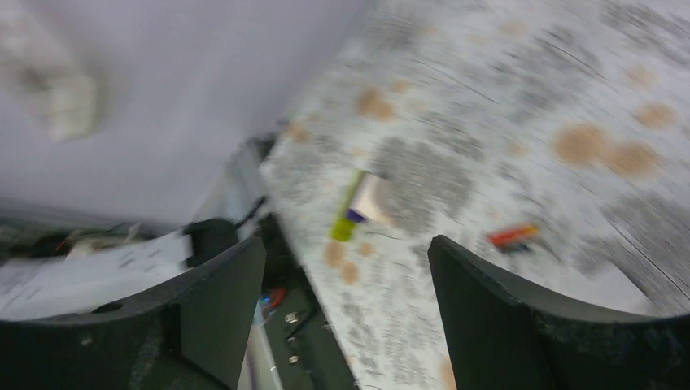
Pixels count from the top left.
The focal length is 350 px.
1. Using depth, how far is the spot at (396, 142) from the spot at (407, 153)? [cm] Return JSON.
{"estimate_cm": 2.4}
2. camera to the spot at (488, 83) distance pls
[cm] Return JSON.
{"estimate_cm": 37.8}
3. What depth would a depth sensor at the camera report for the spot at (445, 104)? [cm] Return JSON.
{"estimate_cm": 41.0}
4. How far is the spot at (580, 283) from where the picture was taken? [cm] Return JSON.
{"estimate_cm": 28.2}
